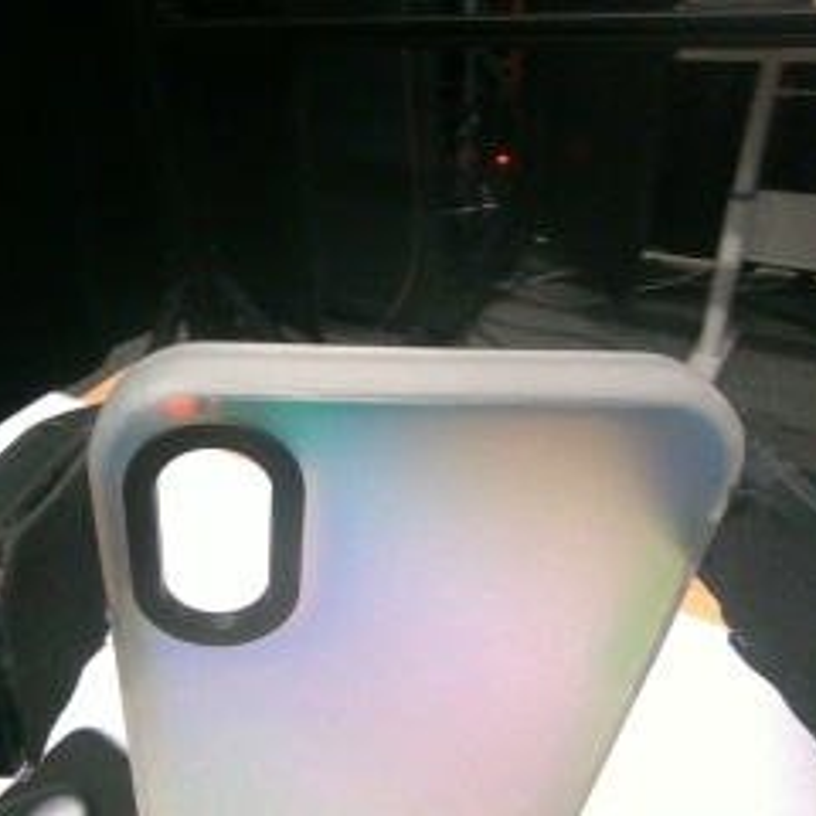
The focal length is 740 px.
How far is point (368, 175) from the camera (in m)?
1.46
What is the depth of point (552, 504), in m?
0.08
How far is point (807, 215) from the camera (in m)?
1.39
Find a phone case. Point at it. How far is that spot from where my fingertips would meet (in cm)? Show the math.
Where the fingertips would meet: pixel (390, 449), depth ≈ 11.2 cm
Phone case: pixel (501, 481), depth ≈ 7.4 cm
Forward = object depth − fingertip depth = 7.4 − 11.2 = -3.8 cm
Right of the fingertips ≈ 0.8 cm
Down from the fingertips ≈ 0.1 cm
Straight-line distance = √(forward² + right² + down²) = √((-3.8)² + 0.8² + 0.1²) = 3.9 cm
